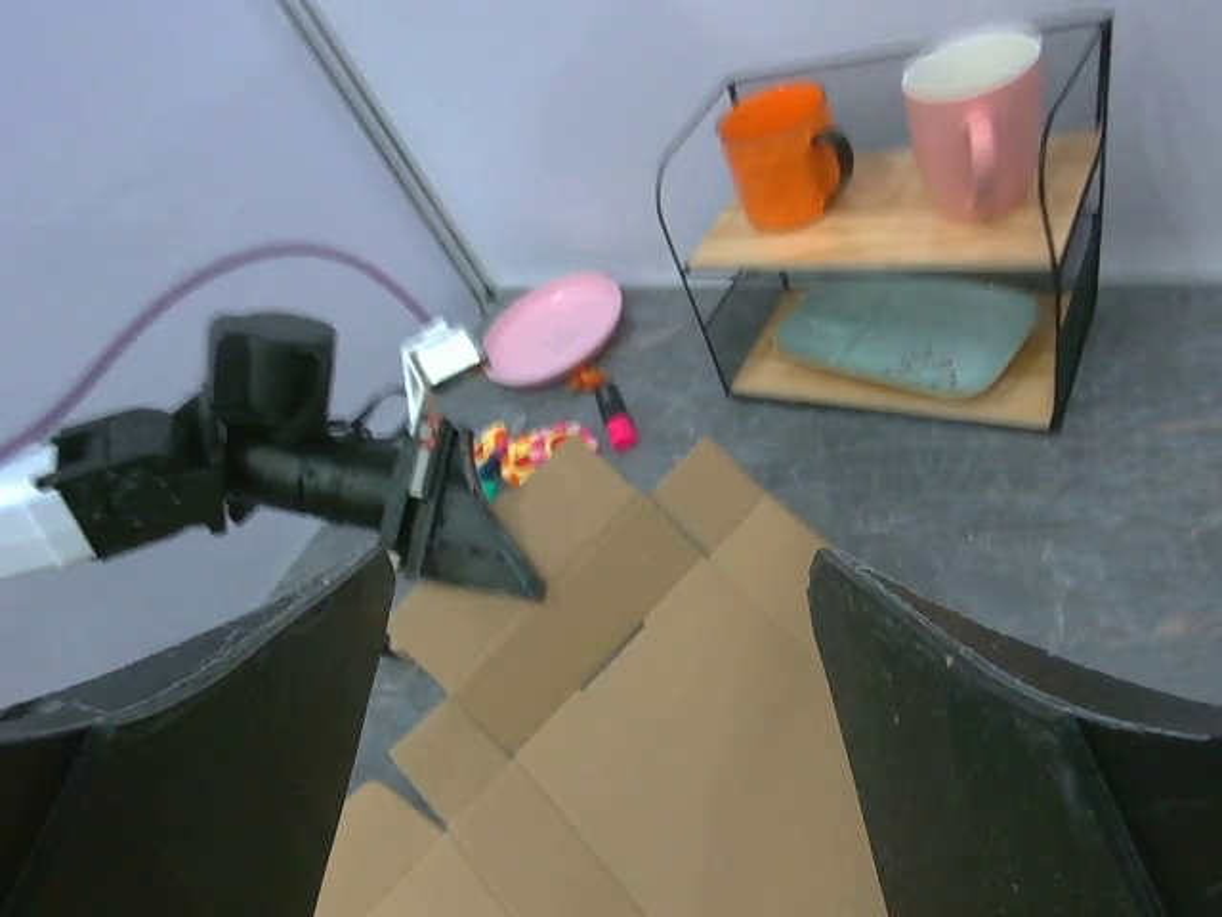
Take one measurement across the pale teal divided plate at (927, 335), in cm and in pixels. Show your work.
Actual size ≈ 21.5 cm
Opposite edges: (795, 306), (1018, 351)
Size in pixels = √((1018 − 795)² + (351 − 306)²) = 227 px
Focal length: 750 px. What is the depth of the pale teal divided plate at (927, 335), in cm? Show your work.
Depth = focal length × actual size / size in pixels = 750 × 21.5 / 227 = 71.0 cm
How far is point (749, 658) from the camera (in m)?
0.473
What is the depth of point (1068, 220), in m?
0.490
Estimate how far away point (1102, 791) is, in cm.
6.2
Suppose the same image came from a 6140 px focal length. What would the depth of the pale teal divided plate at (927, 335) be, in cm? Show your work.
Depth = focal length × actual size / size in pixels = 6140 × 21.5 / 227 = 581.5 cm
